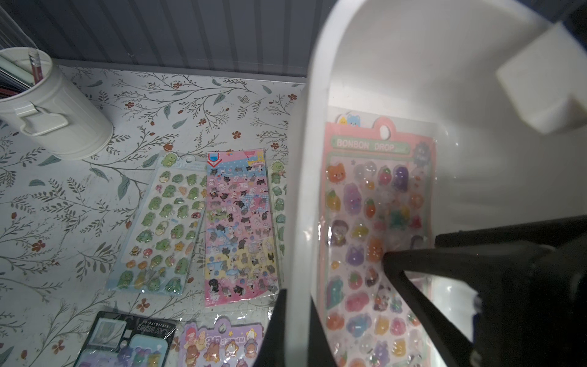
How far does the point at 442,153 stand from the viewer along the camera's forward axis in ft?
0.451

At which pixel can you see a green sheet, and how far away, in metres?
(165, 222), 0.297 metres

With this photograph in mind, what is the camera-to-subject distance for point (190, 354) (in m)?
0.236

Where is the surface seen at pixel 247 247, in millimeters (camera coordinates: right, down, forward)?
(-65, 85, 293)

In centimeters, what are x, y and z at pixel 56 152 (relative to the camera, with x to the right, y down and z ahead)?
(-35.9, -4.4, 31.1)

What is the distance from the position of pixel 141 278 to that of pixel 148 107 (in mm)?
288

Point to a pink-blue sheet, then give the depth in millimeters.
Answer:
(238,228), 303 millimeters

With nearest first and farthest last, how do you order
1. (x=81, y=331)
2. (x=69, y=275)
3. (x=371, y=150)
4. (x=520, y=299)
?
(x=520, y=299) → (x=371, y=150) → (x=81, y=331) → (x=69, y=275)

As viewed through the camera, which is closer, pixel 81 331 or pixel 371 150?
pixel 371 150

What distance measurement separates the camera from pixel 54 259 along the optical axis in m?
0.267

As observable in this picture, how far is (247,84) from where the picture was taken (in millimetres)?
438

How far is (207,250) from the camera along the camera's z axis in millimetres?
285

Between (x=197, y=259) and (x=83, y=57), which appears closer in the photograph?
(x=197, y=259)

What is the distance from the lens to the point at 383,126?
0.128 metres

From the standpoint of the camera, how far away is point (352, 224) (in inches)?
5.03

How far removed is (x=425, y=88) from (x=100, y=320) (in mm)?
383

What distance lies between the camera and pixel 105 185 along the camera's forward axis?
316 mm

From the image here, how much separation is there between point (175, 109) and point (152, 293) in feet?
0.972

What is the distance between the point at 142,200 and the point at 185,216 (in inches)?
2.82
